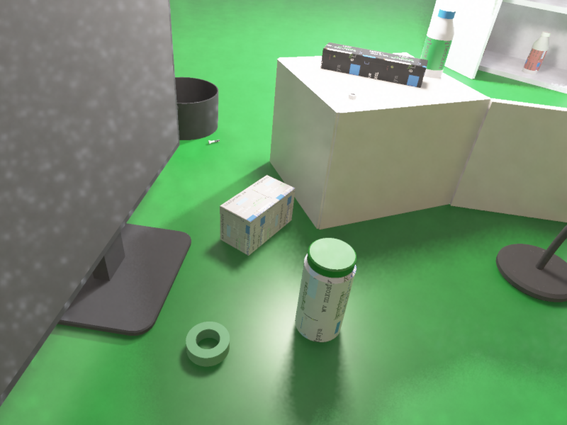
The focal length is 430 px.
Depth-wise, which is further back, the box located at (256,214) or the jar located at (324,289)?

box

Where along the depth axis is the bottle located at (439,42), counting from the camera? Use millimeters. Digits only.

793

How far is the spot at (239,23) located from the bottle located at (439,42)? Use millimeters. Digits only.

1381

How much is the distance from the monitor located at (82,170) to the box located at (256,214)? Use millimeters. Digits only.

280

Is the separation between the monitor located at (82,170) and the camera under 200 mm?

no

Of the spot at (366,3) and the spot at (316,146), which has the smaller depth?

spot at (316,146)

